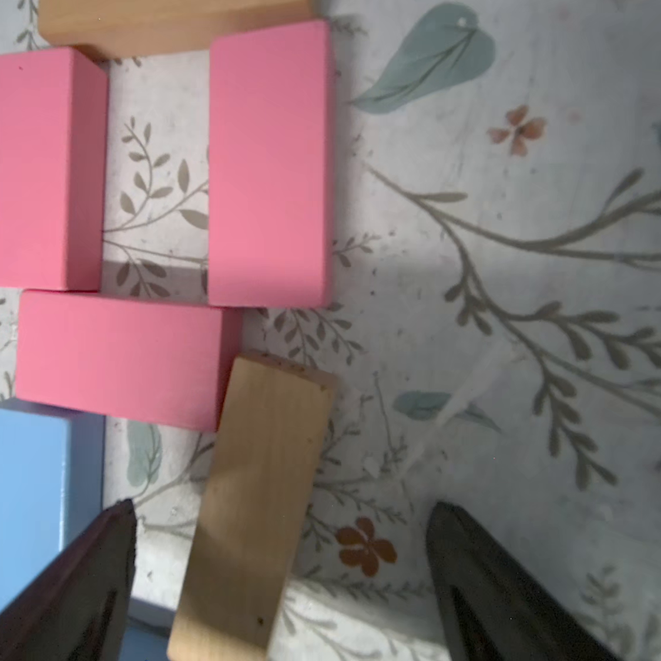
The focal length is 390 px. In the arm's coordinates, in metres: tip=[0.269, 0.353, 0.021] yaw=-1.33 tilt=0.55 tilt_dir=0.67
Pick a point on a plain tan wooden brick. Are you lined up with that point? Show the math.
Plain tan wooden brick: pixel (278, 395)
Going straight down, the gripper lands at: (289, 528)
Gap right in the picture ≈ -0.001 m
Gap up in the picture ≈ 0.031 m
Picture right, in the arm's axes = (cos(yaw), sin(yaw)) = (cos(-1.33), sin(-1.33)) = (0.238, -0.971)
Picture up, in the arm's axes = (-sin(yaw), cos(yaw)) = (0.971, 0.238)
Move = gap right × picture right + gap up × picture up = -0.001 × (0.238, -0.971) + 0.031 × (0.971, 0.238) = (0.030, 0.008) m
Target = tip + move = (0.269, 0.353) + (0.030, 0.008) = (0.299, 0.361) m
Length of the move = √(0.030² + 0.008²) = 0.031 m
Lined up (within 0.02 m)? 0.031 ≥ 0.02, so no
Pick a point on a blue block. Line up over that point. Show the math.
Blue block: pixel (43, 476)
Going straight down, the gripper lands at: (289, 528)
Gap right in the picture ≈ -0.067 m
Gap up in the picture ≈ 0.006 m
Picture right, in the arm's axes = (cos(yaw), sin(yaw)) = (cos(-1.33), sin(-1.33)) = (0.238, -0.971)
Picture up, in the arm's axes = (-sin(yaw), cos(yaw)) = (0.971, 0.238)
Move = gap right × picture right + gap up × picture up = -0.067 × (0.238, -0.971) + 0.006 × (0.971, 0.238) = (-0.010, 0.066) m
Target = tip + move = (0.269, 0.353) + (-0.010, 0.066) = (0.259, 0.419) m
Length of the move = √((-0.010)² + 0.066²) = 0.067 m
Lined up before the move (within 0.02 m)? 0.067 ≥ 0.02, so no
